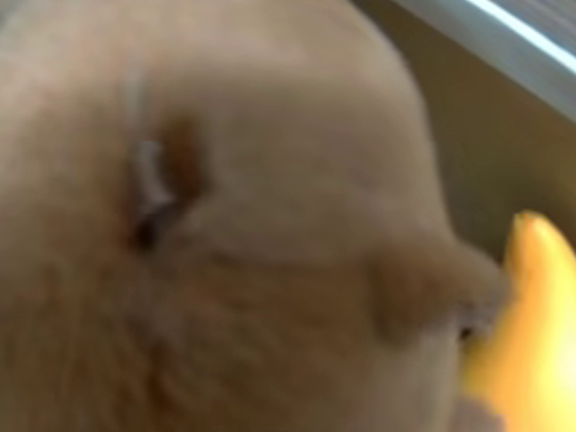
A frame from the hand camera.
### Farther one, the point at (383,399) or the point at (474,51)?
the point at (474,51)

### Farther one, the point at (356,187) or the point at (517,349)?
the point at (517,349)

### Farther one, the point at (212,237) or the point at (552,410)?
the point at (552,410)

### What is the depth value of the point at (10,426)?
2.7in

### Could you tell me how far apart the point at (474,51) and the point at (356,187) really are?
2.7in

### In three-dimensional space, how far apart are the point at (383,399) and the point at (517,349)?
3.8in

